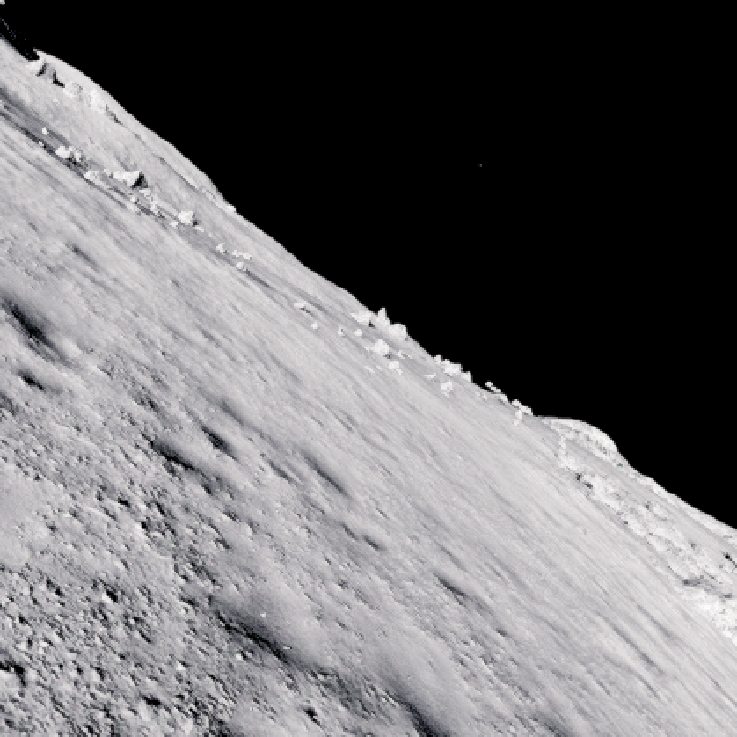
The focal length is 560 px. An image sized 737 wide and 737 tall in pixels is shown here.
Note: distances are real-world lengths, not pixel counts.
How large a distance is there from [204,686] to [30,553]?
4.32 feet

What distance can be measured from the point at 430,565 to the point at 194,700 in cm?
487

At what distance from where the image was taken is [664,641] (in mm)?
12212

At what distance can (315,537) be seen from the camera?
6.12 meters

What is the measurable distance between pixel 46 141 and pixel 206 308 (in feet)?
38.9

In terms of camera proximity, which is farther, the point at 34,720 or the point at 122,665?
the point at 122,665

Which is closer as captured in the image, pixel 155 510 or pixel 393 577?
pixel 155 510

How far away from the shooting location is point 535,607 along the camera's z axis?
8986mm

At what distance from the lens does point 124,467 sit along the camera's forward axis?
194 inches

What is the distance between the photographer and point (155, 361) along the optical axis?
7627 millimetres

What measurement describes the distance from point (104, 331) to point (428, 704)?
582 cm

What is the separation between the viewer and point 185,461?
5.72 m

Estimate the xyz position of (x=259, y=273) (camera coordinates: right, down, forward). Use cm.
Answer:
(-403, -345, 2184)

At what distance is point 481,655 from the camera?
6.20m

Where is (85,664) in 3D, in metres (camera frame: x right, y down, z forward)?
(-1.49, 1.58, 2.94)

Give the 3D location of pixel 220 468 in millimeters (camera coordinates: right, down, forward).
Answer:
(-1578, 1108, 6094)

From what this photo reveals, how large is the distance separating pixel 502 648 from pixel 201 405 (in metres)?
4.92

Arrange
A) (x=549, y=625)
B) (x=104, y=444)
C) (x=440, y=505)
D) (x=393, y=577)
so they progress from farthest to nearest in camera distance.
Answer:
(x=440, y=505) > (x=549, y=625) > (x=393, y=577) > (x=104, y=444)

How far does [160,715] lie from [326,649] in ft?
5.71

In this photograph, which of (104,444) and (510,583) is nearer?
(104,444)

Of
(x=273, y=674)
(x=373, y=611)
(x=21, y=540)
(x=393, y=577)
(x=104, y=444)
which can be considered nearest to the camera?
(x=21, y=540)

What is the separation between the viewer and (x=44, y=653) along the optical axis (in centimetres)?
285

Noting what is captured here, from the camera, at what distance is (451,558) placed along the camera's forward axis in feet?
27.5
